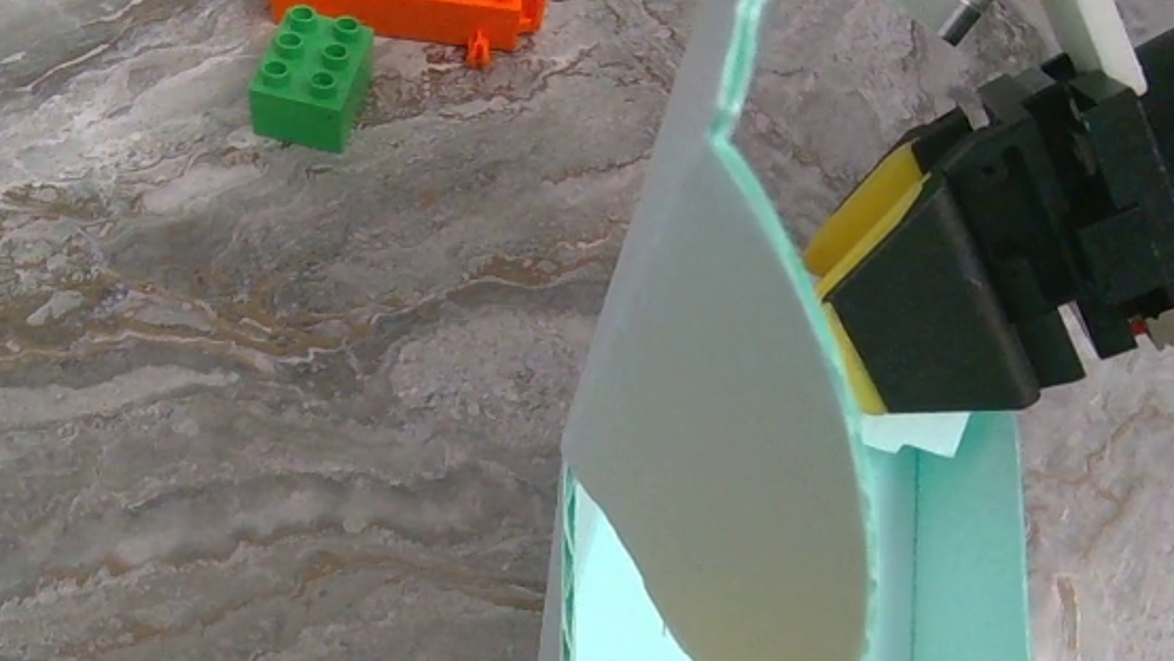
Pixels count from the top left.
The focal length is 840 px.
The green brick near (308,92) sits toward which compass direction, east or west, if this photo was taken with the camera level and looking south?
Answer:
east
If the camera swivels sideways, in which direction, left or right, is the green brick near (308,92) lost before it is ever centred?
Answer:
right
